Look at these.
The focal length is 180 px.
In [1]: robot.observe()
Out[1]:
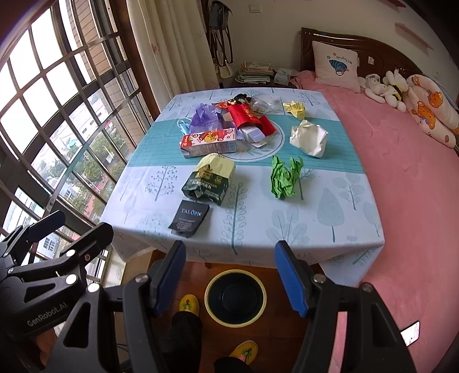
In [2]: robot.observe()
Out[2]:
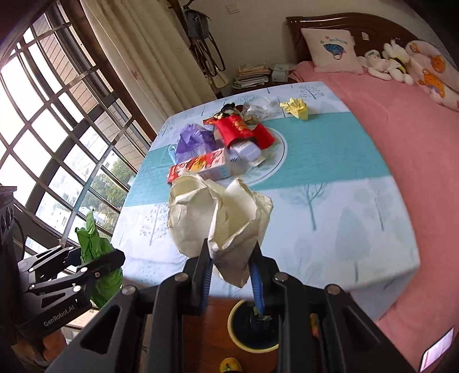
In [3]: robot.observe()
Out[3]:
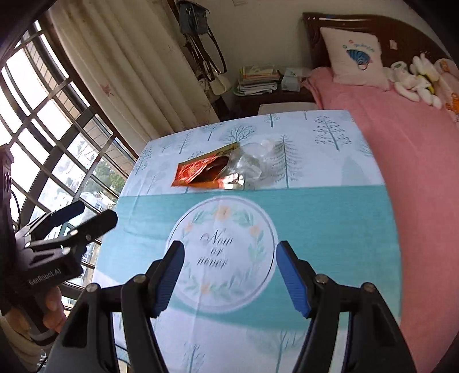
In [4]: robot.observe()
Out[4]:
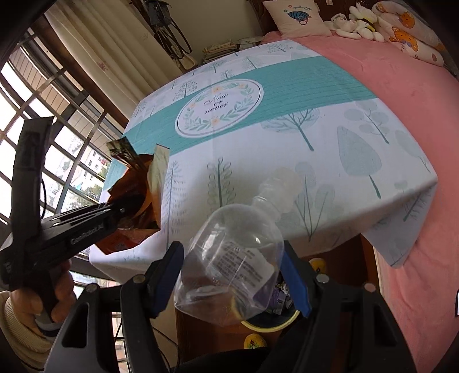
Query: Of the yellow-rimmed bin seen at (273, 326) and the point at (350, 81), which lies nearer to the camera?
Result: point at (350, 81)
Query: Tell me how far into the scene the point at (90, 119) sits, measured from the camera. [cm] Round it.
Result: 58
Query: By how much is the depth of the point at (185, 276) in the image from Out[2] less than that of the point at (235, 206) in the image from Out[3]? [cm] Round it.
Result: 23
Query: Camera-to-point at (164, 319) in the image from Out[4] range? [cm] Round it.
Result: 66
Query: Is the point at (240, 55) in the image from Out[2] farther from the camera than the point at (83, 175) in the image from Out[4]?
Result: yes
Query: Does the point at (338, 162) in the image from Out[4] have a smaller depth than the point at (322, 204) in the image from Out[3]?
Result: yes
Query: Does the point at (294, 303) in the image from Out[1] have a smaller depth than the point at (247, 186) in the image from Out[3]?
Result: yes
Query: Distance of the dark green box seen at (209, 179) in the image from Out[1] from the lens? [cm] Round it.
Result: 33
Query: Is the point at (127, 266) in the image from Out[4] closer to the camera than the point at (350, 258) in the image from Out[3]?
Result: no
